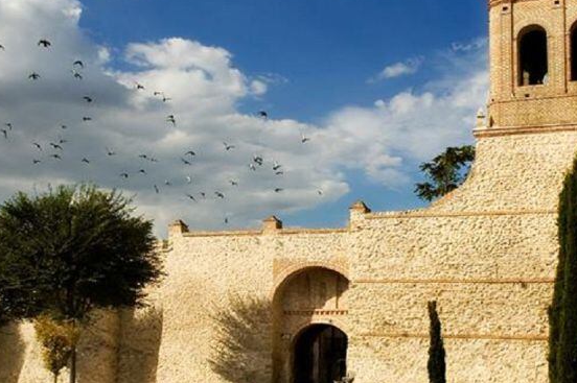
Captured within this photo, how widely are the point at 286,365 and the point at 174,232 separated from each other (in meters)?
6.88

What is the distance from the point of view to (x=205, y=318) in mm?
34551

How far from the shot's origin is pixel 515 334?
92.3 ft

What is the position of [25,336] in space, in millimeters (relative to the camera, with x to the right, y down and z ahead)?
(-11095, 6106, 37343)

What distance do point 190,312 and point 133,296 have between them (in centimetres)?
332

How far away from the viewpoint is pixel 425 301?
29.4 metres

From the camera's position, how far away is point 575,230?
24.1m

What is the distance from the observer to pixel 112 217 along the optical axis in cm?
3160

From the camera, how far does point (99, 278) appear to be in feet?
100

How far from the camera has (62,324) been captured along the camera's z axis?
28800mm

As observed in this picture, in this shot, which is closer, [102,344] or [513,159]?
[513,159]

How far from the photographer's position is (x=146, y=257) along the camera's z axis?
3329 centimetres

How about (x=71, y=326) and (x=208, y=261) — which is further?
(x=208, y=261)

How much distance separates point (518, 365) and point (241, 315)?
10.8m

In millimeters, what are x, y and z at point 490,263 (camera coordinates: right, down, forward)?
(6517, 2305, 28733)

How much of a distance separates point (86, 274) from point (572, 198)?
1646cm

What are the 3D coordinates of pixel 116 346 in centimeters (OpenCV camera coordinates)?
(-699, 629, 3604)

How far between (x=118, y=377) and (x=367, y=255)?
484 inches

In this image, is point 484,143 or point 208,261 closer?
point 484,143

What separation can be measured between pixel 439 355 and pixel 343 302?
12.9 metres

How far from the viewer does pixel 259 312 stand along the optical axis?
33632mm
